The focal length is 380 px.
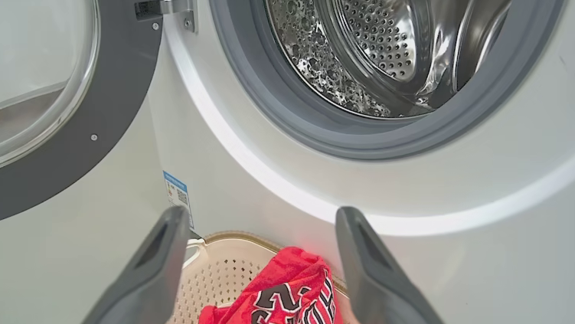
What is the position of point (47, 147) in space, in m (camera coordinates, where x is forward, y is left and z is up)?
(0.382, 0.259, 0.016)

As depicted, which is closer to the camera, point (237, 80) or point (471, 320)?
point (471, 320)

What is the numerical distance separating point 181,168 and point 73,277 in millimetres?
267

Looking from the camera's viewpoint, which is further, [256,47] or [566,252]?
[256,47]

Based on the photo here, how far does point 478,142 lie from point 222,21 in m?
0.283

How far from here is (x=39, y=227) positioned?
67.8cm

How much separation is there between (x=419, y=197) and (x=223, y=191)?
0.270m

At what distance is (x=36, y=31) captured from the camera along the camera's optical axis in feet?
1.065

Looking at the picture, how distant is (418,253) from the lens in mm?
373

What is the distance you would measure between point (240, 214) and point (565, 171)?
37.0 centimetres

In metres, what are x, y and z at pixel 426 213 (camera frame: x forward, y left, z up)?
(0.370, -0.129, -0.049)

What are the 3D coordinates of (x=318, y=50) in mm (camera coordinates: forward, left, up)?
(681, -51, 195)

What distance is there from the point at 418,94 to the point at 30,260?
29.49 inches

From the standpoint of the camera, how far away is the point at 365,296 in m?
0.081

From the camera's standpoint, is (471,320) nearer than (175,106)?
Yes

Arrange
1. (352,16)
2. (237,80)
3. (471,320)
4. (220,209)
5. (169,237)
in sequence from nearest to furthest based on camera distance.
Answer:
1. (169,237)
2. (471,320)
3. (237,80)
4. (220,209)
5. (352,16)

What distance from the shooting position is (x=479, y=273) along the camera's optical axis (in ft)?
1.131

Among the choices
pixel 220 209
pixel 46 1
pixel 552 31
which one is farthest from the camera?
pixel 220 209

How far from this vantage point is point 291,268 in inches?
17.23

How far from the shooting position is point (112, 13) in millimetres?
375

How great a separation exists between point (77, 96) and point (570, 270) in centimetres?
46.6

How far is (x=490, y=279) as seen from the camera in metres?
0.341

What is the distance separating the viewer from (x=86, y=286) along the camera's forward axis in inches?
22.58
